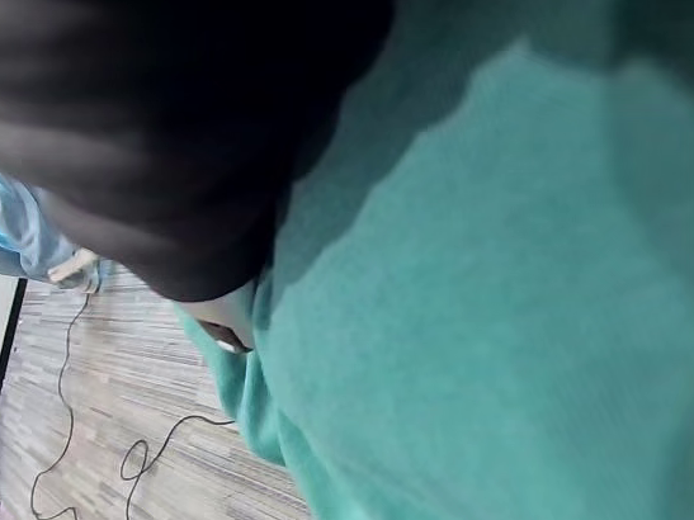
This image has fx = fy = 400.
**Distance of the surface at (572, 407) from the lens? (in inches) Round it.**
Approx. 3 inches

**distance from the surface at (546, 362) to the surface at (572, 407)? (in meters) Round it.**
Approx. 0.01 meters

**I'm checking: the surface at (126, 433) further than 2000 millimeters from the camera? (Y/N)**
N

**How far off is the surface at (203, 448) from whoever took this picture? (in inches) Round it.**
Approx. 35 inches

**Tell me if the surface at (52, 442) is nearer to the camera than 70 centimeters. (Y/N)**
N

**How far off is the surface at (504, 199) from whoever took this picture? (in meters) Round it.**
Approx. 0.08 meters

